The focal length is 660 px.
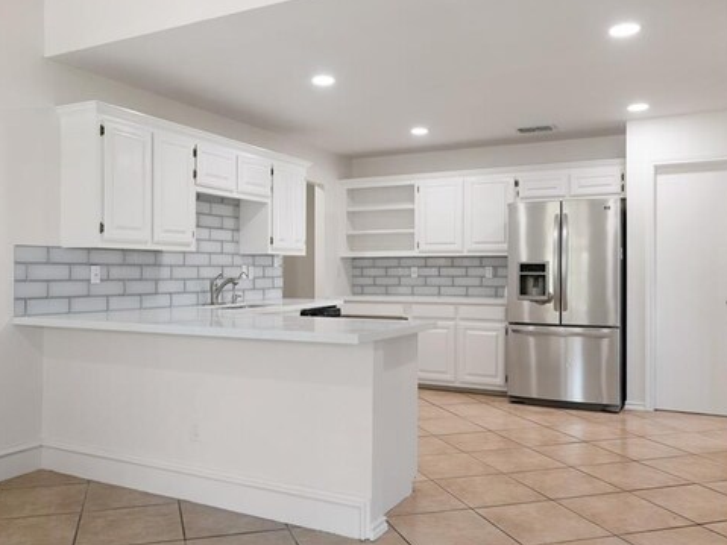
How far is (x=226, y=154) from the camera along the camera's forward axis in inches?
178

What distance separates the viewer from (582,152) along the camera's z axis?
6117mm

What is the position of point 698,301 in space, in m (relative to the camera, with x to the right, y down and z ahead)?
(2.61, 0.22, 5.32)

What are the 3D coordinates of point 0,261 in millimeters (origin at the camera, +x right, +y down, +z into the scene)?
(-1913, -56, 3367)

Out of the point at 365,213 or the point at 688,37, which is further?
the point at 365,213

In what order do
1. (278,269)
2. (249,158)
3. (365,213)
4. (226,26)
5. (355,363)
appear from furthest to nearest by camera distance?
(365,213) → (278,269) → (249,158) → (226,26) → (355,363)

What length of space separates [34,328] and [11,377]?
0.29m

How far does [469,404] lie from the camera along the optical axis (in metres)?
5.59

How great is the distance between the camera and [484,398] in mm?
5902

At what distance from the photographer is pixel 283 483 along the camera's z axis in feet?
9.35

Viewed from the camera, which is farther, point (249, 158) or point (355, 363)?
point (249, 158)

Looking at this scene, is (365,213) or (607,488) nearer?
(607,488)

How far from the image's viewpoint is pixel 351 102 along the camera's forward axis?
4.76 metres

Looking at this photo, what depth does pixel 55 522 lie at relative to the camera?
9.10 ft

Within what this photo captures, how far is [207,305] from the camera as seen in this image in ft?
15.5

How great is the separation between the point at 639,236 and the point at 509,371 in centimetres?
152

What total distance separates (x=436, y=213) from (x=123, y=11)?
3648 mm

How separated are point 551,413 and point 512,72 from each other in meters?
2.69

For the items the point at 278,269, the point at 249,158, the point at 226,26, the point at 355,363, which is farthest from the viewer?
the point at 278,269

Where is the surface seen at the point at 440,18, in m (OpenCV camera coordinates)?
(0.37, -1.23, 3.21)

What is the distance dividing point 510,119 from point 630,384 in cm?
235

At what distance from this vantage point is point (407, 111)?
16.6 ft

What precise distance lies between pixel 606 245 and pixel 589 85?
1.44m
